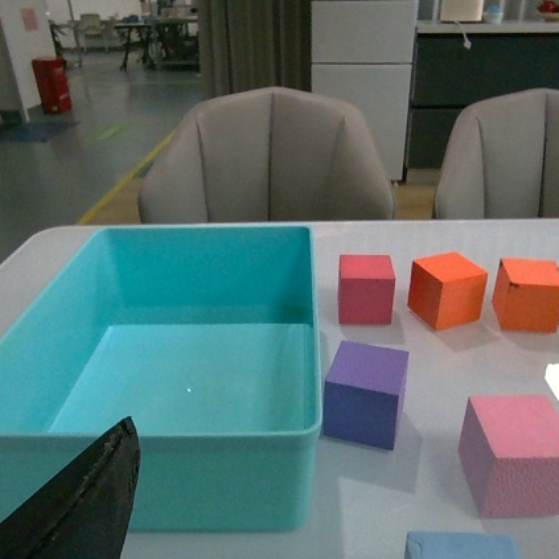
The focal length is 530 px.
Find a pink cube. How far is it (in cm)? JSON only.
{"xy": [513, 440], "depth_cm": 34.2}
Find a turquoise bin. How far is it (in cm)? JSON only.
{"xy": [179, 328], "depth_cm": 58.0}
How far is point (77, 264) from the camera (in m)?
0.511
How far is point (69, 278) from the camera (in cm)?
49.2
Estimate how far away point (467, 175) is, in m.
0.960
